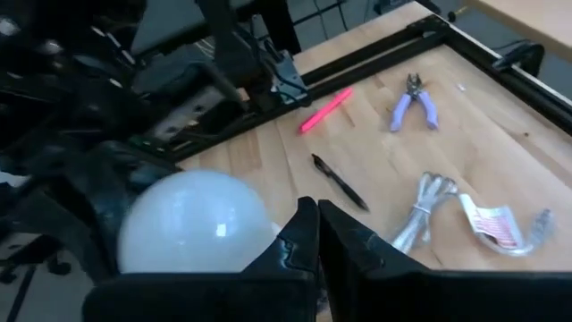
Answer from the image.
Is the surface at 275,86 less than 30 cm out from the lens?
No
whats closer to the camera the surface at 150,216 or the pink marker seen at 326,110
The surface at 150,216
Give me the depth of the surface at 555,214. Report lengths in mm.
300 mm
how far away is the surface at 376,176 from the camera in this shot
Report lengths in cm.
39.6 cm
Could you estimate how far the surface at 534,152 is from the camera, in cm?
34.2 cm
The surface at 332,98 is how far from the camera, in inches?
20.0 in
